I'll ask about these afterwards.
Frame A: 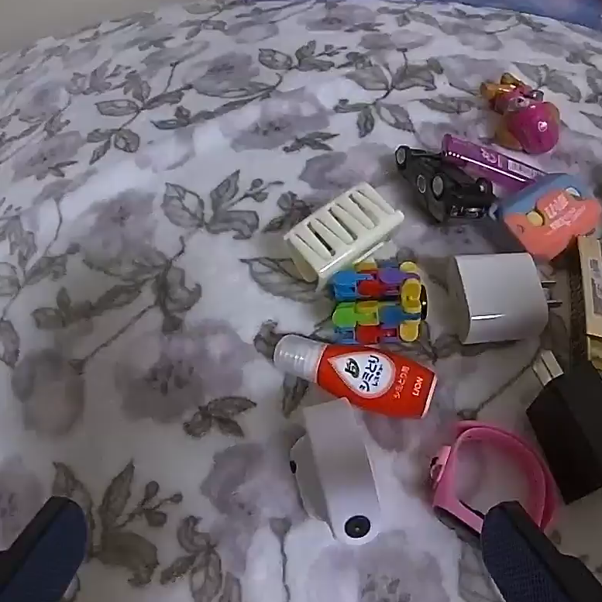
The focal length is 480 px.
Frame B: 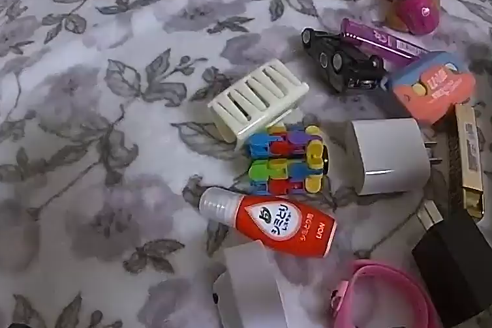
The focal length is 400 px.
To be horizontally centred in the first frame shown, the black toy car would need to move left.
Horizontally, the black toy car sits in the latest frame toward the right.
